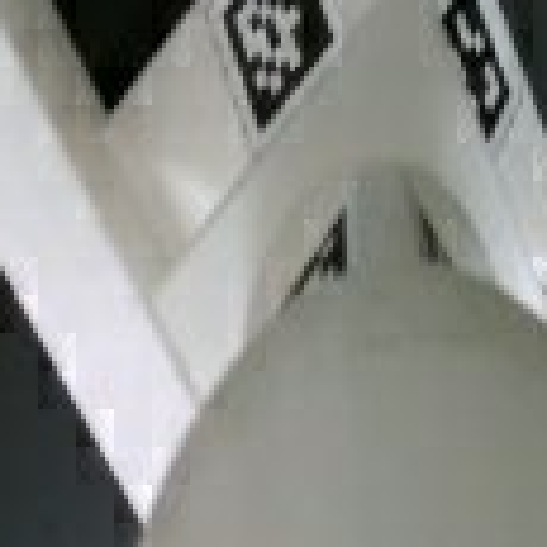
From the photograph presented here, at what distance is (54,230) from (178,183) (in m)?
0.028

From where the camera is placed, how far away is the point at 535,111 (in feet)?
0.587

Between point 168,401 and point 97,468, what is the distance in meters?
0.045

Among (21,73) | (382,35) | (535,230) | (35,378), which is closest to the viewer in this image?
(382,35)

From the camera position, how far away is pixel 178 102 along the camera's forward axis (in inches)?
6.98

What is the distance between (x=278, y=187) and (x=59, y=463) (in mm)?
104

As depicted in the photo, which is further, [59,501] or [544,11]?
[59,501]

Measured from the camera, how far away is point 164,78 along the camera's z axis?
178 mm

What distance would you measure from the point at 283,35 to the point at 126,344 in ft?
0.169

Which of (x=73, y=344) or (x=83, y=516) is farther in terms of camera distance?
(x=83, y=516)

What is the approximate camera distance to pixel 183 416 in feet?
0.563

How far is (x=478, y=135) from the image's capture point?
0.124 m

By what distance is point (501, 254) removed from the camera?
0.128 metres

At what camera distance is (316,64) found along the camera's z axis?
162mm

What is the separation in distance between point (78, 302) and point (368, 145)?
0.240 ft

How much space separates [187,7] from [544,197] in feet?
0.298

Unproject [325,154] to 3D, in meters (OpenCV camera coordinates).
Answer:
(0.009, -0.011, 0.126)

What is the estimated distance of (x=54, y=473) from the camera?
208 mm

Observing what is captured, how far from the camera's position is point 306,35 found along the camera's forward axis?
16.4 cm

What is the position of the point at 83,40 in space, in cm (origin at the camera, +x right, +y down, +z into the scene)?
(-4.5, -3.1, 18.6)

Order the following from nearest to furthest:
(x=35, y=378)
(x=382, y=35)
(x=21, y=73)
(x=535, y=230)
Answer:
(x=382, y=35)
(x=21, y=73)
(x=535, y=230)
(x=35, y=378)

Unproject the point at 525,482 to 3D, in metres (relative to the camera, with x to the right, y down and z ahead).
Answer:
(0.020, 0.010, 0.059)

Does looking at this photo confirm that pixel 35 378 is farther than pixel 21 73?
Yes
